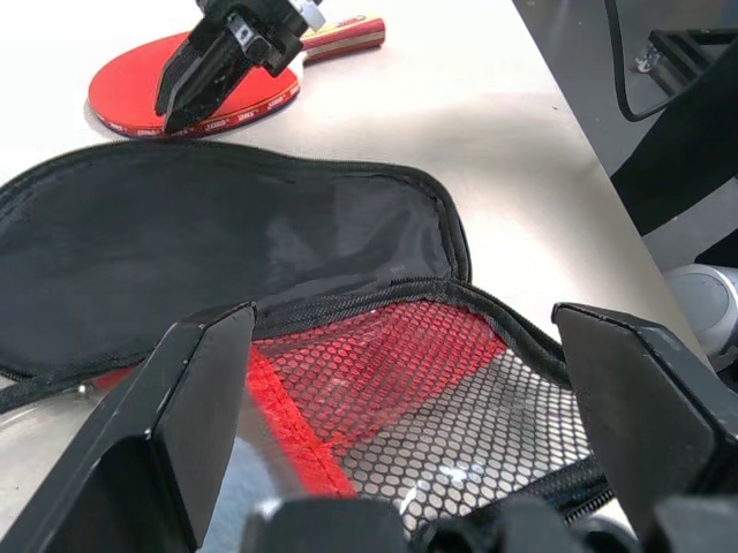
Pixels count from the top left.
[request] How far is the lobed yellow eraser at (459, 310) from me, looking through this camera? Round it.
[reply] I don't see any lobed yellow eraser in this image.
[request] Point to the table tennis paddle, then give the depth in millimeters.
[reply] (132, 98), 355 millimeters
